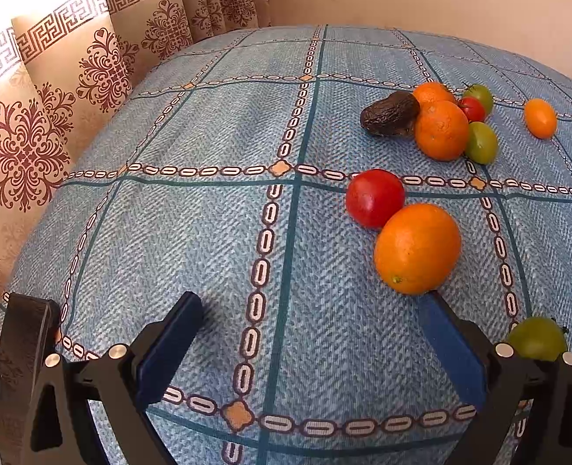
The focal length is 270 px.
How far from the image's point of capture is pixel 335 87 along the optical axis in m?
0.215

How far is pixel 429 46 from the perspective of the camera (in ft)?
0.958

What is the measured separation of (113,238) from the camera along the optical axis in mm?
152

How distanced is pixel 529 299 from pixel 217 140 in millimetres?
231

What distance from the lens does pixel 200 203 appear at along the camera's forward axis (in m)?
0.160

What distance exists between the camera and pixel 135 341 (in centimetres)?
7.8

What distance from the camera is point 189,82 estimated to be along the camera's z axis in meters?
0.260

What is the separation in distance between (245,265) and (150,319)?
59mm

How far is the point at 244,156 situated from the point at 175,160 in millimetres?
57

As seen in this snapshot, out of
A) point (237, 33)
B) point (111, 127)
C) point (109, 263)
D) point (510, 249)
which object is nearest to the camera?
point (510, 249)

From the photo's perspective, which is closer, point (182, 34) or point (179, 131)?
point (179, 131)

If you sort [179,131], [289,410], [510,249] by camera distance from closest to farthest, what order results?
[289,410], [510,249], [179,131]

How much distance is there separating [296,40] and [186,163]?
0.859 feet

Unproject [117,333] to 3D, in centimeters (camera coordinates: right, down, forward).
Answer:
(-9.1, 5.5, 11.7)

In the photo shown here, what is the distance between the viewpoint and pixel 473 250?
0.120m

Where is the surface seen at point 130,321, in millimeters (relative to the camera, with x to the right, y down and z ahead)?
(-83, 48, 121)

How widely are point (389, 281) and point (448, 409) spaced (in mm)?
66

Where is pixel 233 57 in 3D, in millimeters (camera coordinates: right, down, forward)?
(-72, -221, 288)

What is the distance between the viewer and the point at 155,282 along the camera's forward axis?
133 millimetres

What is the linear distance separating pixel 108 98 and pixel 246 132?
284mm

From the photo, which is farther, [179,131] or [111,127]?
[111,127]

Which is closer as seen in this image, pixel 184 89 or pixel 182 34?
pixel 184 89

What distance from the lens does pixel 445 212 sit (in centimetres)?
10.8
